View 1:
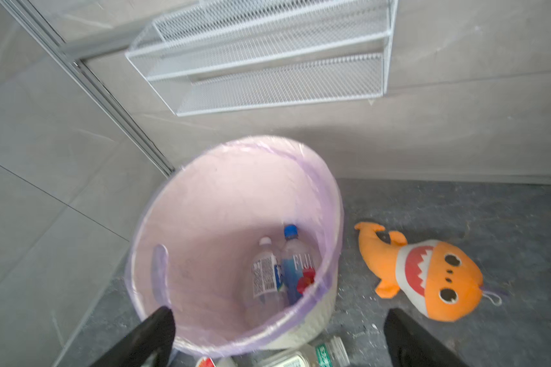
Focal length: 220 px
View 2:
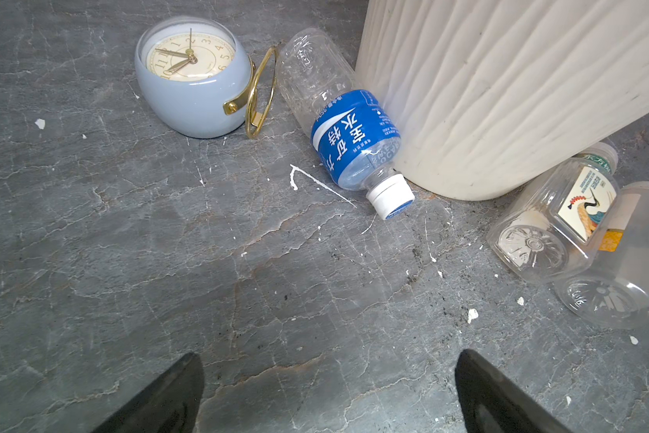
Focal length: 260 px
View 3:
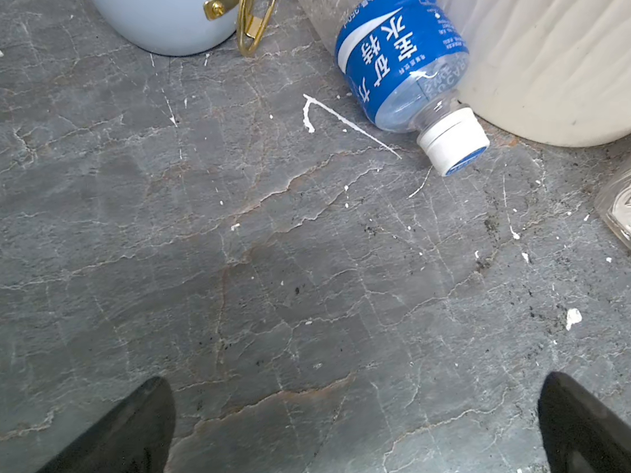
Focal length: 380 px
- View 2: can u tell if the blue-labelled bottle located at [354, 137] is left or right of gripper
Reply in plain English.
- The answer is right.
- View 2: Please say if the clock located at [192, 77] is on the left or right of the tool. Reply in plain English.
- I'm going with left.
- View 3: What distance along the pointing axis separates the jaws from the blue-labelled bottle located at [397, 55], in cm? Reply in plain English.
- Estimated 12.6 cm.
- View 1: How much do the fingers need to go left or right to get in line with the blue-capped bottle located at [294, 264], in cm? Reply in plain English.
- Estimate: 3.5 cm right.
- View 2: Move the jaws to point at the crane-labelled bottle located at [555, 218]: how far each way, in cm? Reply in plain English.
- It needs 16.8 cm right and 0.3 cm up.
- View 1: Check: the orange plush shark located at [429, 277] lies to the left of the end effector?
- Nope.
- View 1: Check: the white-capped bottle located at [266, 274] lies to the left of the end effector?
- Yep.
